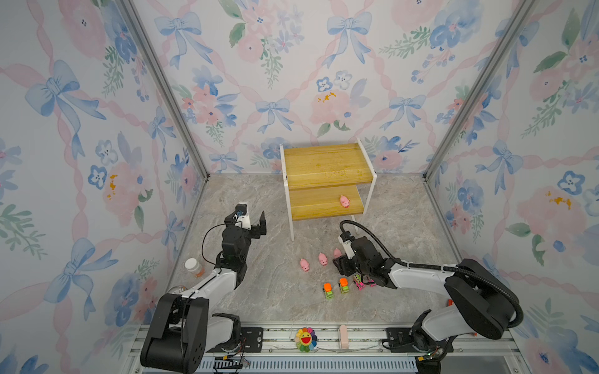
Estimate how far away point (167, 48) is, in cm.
80.1
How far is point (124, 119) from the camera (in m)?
0.701
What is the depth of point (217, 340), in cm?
58.2
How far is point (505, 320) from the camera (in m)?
0.437
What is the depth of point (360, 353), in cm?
73.9
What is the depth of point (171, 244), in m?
0.963
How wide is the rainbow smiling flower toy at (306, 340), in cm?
7.1
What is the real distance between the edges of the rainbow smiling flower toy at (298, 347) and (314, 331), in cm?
6.9
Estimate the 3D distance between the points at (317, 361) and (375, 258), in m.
0.368
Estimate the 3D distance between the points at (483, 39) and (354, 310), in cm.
101.7
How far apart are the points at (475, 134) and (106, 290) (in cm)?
137.2
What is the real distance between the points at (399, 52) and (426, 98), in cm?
22.5
